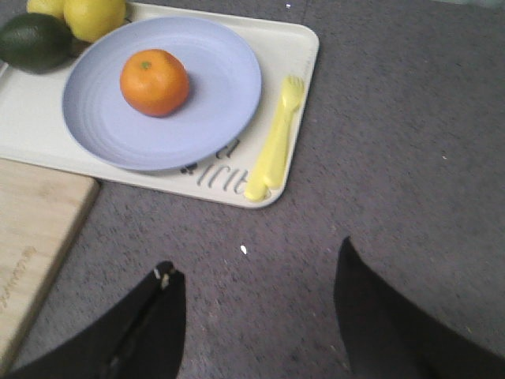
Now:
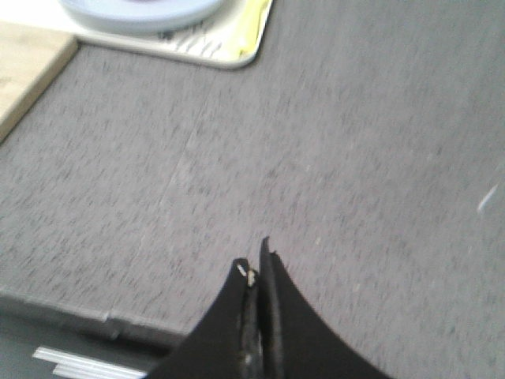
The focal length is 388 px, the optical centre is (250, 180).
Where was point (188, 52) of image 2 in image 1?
[211, 187]
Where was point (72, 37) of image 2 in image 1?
[92, 181]
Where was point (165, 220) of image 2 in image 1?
out of view
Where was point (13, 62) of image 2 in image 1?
[36, 223]
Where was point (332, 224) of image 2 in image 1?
out of view
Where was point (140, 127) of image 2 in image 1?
hidden
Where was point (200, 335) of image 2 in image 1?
on the gripper
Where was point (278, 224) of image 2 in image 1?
out of view
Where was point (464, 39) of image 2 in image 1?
out of view
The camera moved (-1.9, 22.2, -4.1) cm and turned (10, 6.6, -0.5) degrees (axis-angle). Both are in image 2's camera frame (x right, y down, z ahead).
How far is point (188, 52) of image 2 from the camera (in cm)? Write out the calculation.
In image 1: (211, 187)
Lens distortion: small
Without the rotation = (211, 187) rotated by (-10, -6.6, 0.5) degrees = (163, 256)
Disparity in y = 256 - 52 = 204 px
Pixels from centre = 256 - 180 = 76 px
Depth = (focal length × move down - pixels from centre × move ahead) / disparity = (388 × 22.2 - 76 × (-4.1)) / 204 = (8613.6 - (-311.6)) / 204 = 8925.2 / 204 = 43.8 cm
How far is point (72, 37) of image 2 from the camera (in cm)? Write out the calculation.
In image 1: (92, 181)
Lens distortion: small
Without the rotation = (92, 181) rotated by (-10, -6.6, 0.5) degrees = (34, 250)
Disparity in y = 250 - 37 = 213 px
Pixels from centre = 250 - 180 = 70 px
Depth = (focal length × move down - pixels from centre × move ahead) / disparity = (388 × 22.2 - 70 × (-4.1)) / 213 = (8613.6 - (-287)) / 213 = 8900.6 / 213 = 41.8 cm
